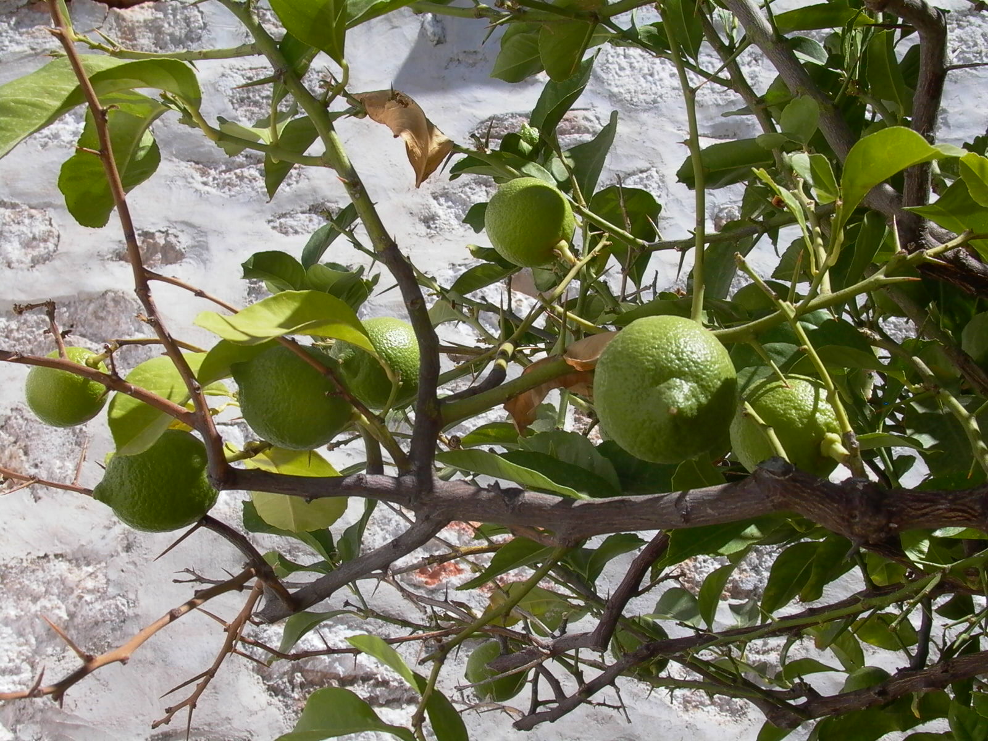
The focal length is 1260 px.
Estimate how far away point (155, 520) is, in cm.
60.0
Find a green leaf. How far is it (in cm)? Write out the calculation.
Position in the image: (289, 320)
Opposite edges: (195, 322), (359, 320)
Size in the image = sqrt((359 - 195)^2 + (322 - 320)^2) = 164 px
True size ≈ 6.6 cm
Depth = focal length * true size / size in the image = 1260 * 6.6 / 164 = 50.7 cm
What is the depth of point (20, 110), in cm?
50.4
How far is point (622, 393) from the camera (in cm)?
53.2
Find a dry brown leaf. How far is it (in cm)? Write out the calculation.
Position in the image: (409, 129)
Opposite edges: (375, 90), (439, 164)
Size in the image = sqrt((439 - 375)^2 + (164 - 90)^2) = 98 px
True size ≈ 5.2 cm
Depth = focal length * true size / size in the image = 1260 * 5.2 / 98 = 66.9 cm
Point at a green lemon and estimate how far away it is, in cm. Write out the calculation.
Position in the image: (665, 389)
Opposite edges: (635, 319), (694, 456)
Size in the image = sqrt((694 - 635)^2 + (456 - 319)^2) = 149 px
True size ≈ 6.2 cm
Depth = focal length * true size / size in the image = 1260 * 6.2 / 149 = 52.4 cm
